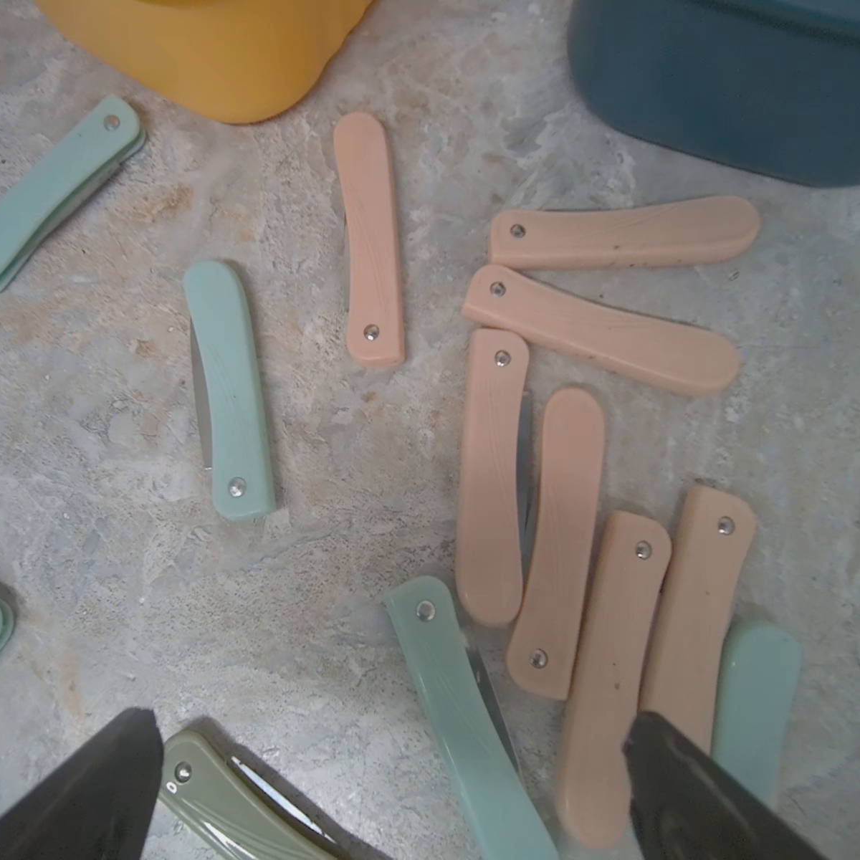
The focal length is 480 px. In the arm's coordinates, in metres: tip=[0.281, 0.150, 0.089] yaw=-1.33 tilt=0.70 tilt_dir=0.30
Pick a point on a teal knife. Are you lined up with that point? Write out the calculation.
Teal knife: at (75, 168)
Spot straight below the gripper: (403, 663)
Gap right in the image ≈ -0.142 m
Gap up in the image ≈ 0.186 m
Image right, in the arm's axes = (cos(yaw), sin(yaw)) = (cos(-1.33), sin(-1.33)) = (0.238, -0.971)
Image up, in the arm's axes = (-sin(yaw), cos(yaw)) = (0.971, 0.238)
Move = gap right * image right + gap up * image up = -0.142 * (0.238, -0.971) + 0.186 * (0.971, 0.238) = (0.147, 0.182) m
Goal = tip + move = (0.281, 0.150) + (0.147, 0.182) = (0.428, 0.332) m
Length of the move = sqrt(0.147^2 + 0.182^2) = 0.234 m
Lined up (within 0.02 m)? 0.234 >= 0.02, so no
